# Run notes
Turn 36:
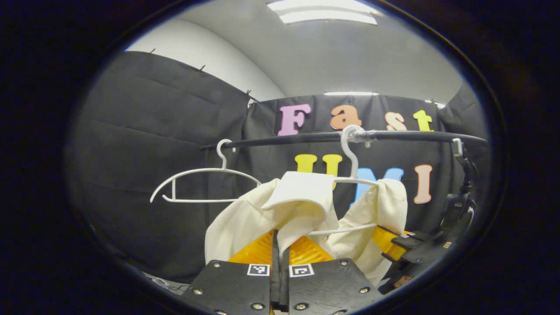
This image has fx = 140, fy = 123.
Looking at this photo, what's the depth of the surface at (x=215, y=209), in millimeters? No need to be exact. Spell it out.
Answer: Nine hundred ninety-six millimetres.
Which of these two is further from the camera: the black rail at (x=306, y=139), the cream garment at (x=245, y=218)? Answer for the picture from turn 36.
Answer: The black rail.
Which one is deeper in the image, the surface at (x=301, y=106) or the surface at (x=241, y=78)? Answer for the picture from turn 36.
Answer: The surface at (x=241, y=78).
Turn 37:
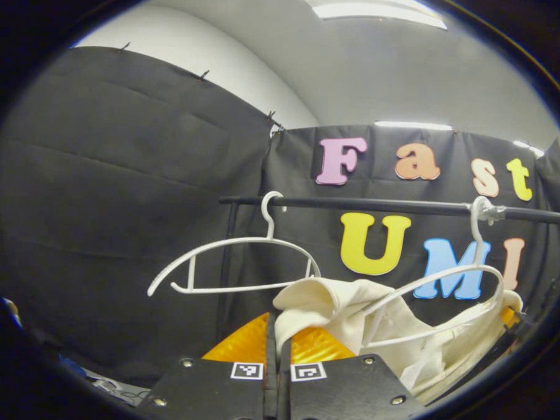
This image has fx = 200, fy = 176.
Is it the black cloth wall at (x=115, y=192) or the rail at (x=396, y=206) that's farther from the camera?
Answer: The black cloth wall.
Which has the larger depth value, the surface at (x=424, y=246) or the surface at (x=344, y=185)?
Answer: The surface at (x=344, y=185).
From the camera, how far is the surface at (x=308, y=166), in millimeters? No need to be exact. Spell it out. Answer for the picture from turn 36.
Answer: Nine hundred fifty-two millimetres.
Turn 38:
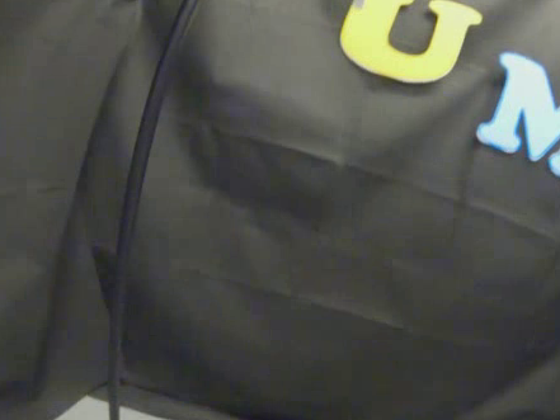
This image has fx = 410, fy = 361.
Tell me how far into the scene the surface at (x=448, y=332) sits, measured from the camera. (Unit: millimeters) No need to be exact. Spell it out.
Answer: Nine hundred eighty-one millimetres.
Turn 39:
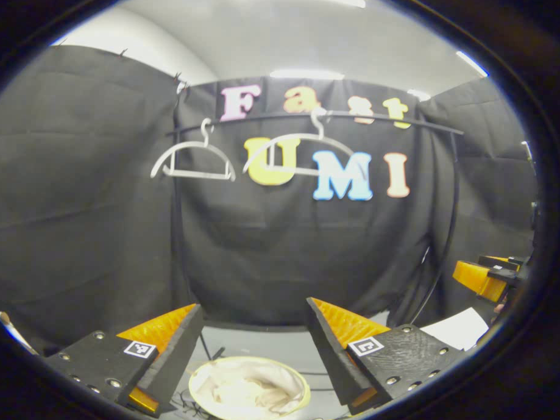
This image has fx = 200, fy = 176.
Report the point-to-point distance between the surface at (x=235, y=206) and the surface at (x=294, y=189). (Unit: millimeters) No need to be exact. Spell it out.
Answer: Three hundred sixty-five millimetres.
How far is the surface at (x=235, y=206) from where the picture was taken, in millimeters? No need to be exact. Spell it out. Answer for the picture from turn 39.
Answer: One thousand one hundred sixteen millimetres.
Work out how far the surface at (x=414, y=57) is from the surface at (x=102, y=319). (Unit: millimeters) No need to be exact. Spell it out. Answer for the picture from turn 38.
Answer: One thousand two hundred thirty-six millimetres.
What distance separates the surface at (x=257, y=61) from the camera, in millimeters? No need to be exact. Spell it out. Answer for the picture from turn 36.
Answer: One thousand eight hundred forty millimetres.
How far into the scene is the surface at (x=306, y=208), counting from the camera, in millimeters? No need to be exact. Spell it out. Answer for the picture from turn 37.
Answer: One thousand fifty-six millimetres.
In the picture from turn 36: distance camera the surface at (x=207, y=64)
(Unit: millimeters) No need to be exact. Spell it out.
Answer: One thousand thirty-four millimetres.
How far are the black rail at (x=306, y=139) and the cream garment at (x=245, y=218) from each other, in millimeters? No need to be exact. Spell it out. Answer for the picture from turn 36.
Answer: One hundred eighty-eight millimetres.
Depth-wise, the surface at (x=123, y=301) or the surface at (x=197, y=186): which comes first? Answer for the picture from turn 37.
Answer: The surface at (x=123, y=301).
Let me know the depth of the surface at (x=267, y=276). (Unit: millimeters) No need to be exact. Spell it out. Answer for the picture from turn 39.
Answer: One thousand one hundred fifty-nine millimetres.
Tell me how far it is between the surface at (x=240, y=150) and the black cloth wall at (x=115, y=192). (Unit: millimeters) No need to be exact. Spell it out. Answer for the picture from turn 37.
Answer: Seven hundred ninety-three millimetres.
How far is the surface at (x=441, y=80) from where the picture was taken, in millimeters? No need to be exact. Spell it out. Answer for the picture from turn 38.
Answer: Eight hundred sixty-five millimetres.
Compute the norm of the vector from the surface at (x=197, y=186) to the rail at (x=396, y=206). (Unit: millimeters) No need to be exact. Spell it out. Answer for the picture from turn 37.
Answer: Nine hundred forty millimetres.
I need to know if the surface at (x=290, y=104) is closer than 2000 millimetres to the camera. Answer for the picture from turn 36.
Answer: Yes.
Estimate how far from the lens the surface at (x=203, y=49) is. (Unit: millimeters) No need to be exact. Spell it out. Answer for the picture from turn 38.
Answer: Nine hundred thirty-one millimetres.
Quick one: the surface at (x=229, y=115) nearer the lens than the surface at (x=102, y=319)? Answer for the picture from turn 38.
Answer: Yes.
